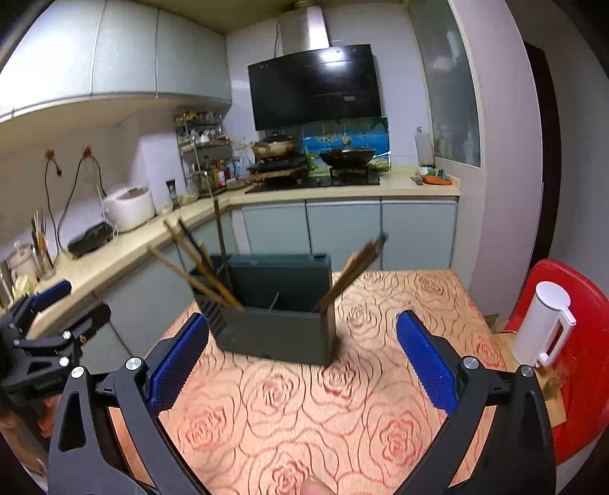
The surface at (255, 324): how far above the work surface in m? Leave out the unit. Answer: 0.086
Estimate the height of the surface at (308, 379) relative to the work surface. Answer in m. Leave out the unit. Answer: 0.000
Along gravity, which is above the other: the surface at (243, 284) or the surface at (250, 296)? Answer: surface at (243, 284)
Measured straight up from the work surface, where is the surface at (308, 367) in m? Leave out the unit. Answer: 0.000
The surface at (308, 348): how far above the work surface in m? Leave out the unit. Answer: 0.045
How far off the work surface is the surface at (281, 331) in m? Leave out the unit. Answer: 0.078
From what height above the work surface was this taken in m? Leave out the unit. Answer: 0.306
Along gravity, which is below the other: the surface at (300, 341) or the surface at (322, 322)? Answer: surface at (300, 341)
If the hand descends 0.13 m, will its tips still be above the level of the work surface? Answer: Yes
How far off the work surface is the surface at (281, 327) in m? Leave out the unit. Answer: 0.088
